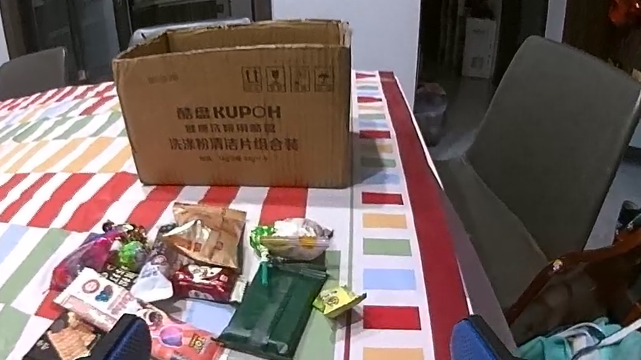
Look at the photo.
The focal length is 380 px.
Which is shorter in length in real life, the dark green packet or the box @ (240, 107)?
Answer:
The dark green packet
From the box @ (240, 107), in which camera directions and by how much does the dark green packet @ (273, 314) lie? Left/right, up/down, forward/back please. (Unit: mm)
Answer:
Right: 38 mm; down: 165 mm; back: 92 mm
